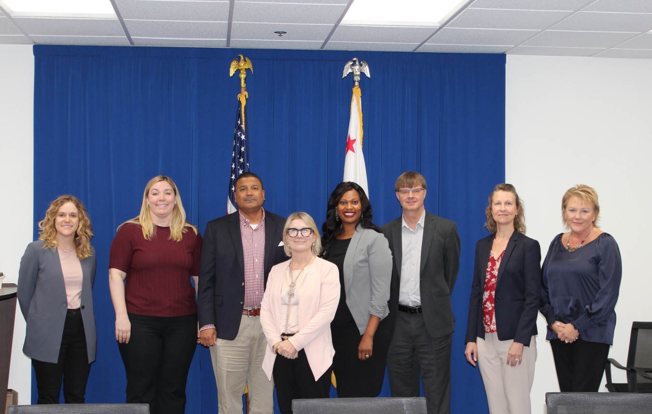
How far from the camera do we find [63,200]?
3.16 m

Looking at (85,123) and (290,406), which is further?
(85,123)

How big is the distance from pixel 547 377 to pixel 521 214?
2096 millimetres

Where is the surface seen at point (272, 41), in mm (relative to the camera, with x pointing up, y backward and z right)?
(1346, -3916, -437)

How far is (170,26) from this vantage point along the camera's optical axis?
11.6ft

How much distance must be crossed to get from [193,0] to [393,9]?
1.51 meters

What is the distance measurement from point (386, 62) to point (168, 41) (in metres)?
1.83

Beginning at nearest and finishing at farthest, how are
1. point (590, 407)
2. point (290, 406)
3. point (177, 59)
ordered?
point (590, 407) < point (290, 406) < point (177, 59)

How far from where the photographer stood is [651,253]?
4484 millimetres

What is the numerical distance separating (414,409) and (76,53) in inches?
149

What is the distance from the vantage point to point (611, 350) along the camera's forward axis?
14.4 feet

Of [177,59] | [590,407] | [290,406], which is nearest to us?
[590,407]

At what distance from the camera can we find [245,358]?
10.3ft

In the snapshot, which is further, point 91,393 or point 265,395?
point 91,393

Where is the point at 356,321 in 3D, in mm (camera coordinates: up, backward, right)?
(-709, -2982, 187)

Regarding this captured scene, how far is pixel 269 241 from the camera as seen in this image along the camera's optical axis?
10.4ft

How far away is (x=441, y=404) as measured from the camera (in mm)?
3232

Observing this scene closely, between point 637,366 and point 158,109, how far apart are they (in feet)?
13.6

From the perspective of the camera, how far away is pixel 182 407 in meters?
3.20

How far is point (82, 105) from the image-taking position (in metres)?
3.96

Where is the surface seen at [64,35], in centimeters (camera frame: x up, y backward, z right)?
(132, -372, -202)

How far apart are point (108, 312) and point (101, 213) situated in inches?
31.7
